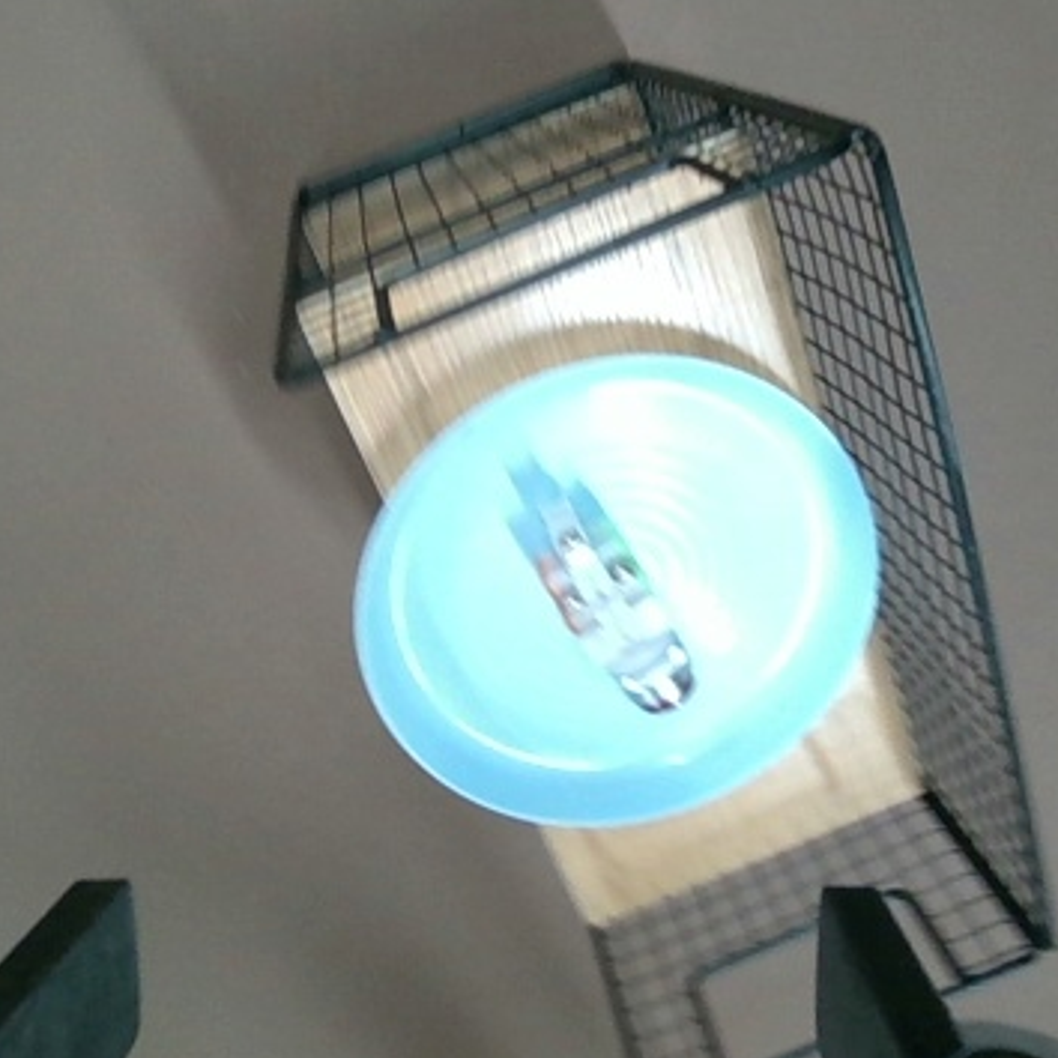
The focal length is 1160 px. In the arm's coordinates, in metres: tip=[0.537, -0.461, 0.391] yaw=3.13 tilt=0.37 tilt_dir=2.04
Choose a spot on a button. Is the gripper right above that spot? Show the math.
Button: pixel (602, 584)
Spot straight below the gripper: (387, 416)
Offset right in the image ≈ 0.063 m
Offset up in the image ≈ -0.049 m
Image right, in the arm's axes = (cos(yaw), sin(yaw)) = (cos(3.13), sin(3.13)) = (-1.000, 0.012)
Image up, in the arm's axes = (-sin(yaw), cos(yaw)) = (-0.012, -1.000)
Move = offset right × image right + offset up × image up = 0.063 × (-1.000, 0.012) + (-0.049) × (-0.012, -1.000) = (-0.062, 0.050) m
New position = tip + move = (0.537, -0.461) + (-0.062, 0.050) = (0.475, -0.411) m
Length of the move = √((-0.062)² + 0.050²) = 0.080 m
Lined up (within 0.02 m)? 0.080 ≥ 0.02, so no
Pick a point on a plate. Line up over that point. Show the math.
Plate: pixel (479, 682)
Spot straight below the gripper: (387, 416)
Offset right in the image ≈ 0.025 m
Offset up in the image ≈ -0.105 m
Image right, in the arm's axes = (cos(yaw), sin(yaw)) = (cos(3.13), sin(3.13)) = (-1.000, 0.012)
Image up, in the arm's axes = (-sin(yaw), cos(yaw)) = (-0.012, -1.000)
Move = offset right × image right + offset up × image up = 0.025 × (-1.000, 0.012) + (-0.105) × (-0.012, -1.000) = (-0.024, 0.105) m
New position = tip + move = (0.537, -0.461) + (-0.024, 0.105) = (0.513, -0.356) m
Length of the move = √((-0.024)² + 0.105²) = 0.108 m
Lined up before the move (within 0.02 m)? 0.108 ≥ 0.02, so no
